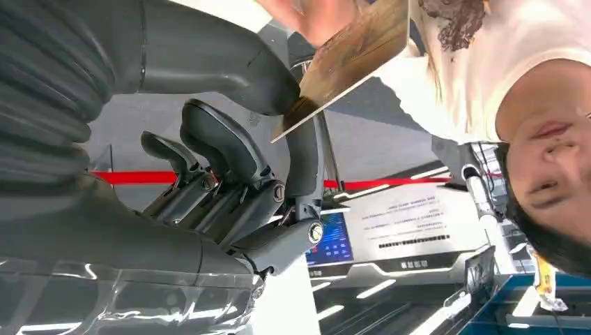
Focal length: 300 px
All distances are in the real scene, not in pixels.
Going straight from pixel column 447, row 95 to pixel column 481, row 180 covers 1.32 m.
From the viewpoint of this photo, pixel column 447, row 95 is 0.60 m away.
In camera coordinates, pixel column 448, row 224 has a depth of 6.58 m.
